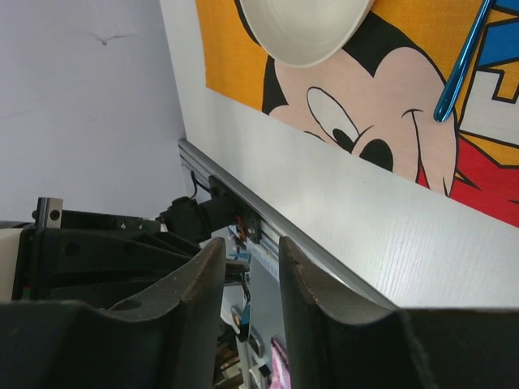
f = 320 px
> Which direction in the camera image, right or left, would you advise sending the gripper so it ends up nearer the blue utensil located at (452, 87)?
right
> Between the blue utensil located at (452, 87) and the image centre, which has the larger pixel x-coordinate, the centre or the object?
the object
